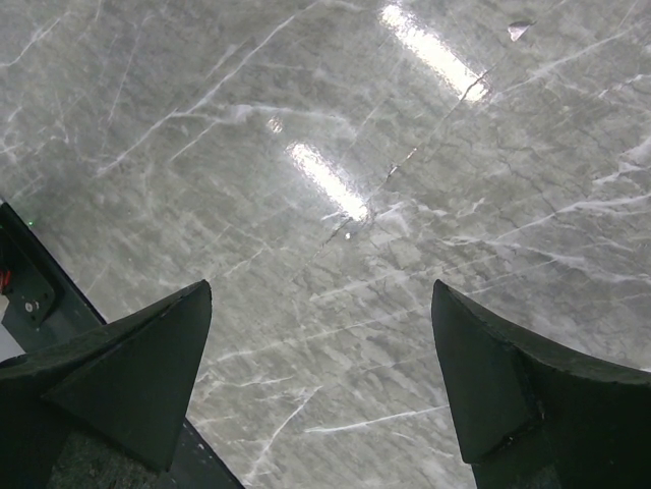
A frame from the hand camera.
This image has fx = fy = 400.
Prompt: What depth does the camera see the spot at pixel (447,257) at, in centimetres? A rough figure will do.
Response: 26 cm

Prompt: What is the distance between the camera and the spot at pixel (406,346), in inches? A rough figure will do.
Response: 11 in

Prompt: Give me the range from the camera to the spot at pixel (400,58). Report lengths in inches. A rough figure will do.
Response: 10 in

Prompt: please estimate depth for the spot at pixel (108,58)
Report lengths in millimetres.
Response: 332 mm

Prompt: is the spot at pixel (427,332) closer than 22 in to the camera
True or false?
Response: true

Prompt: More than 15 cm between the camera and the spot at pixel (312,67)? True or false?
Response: true

